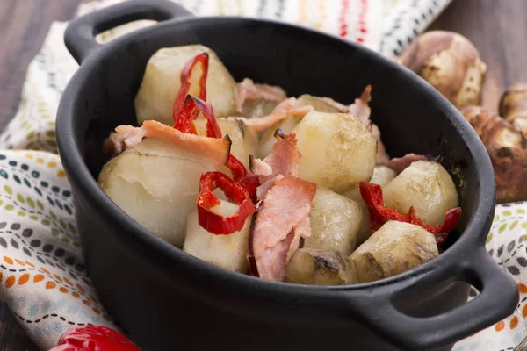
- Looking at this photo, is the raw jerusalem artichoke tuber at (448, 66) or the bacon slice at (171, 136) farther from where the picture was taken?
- The more distant is the raw jerusalem artichoke tuber.
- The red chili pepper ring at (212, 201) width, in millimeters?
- 21 mm
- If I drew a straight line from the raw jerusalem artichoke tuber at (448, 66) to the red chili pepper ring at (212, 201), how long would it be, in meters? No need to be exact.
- They're about 0.21 m apart.
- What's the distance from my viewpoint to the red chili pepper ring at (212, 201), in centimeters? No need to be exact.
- Maybe 36 cm.
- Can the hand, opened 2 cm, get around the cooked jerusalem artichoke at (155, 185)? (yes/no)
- no
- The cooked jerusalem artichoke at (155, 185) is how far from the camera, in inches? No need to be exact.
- 15 in, roughly.
